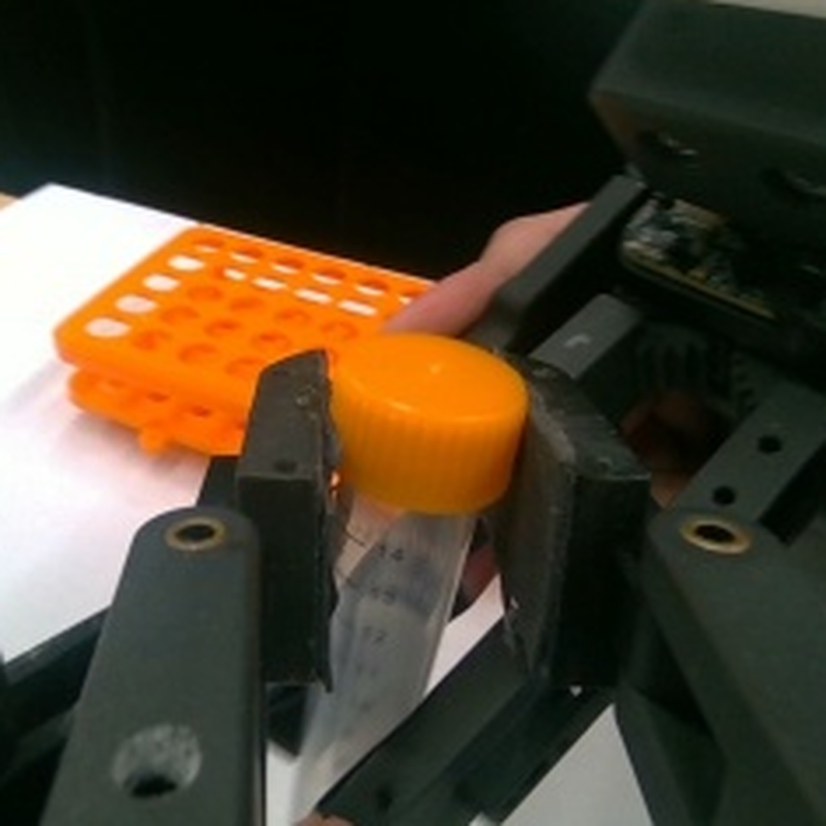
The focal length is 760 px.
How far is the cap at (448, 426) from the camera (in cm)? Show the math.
Actual size ≈ 2.3 cm
Opposite edges: (334, 410), (518, 437)
Size in pixels = √((518 − 334)² + (437 − 410)²) = 186 px
Distance from the camera = focal length × actual size / size in pixels = 760 × 2.3 / 186 = 9.4 cm
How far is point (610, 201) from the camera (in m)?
0.145
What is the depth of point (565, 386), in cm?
10.0
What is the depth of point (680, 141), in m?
0.113
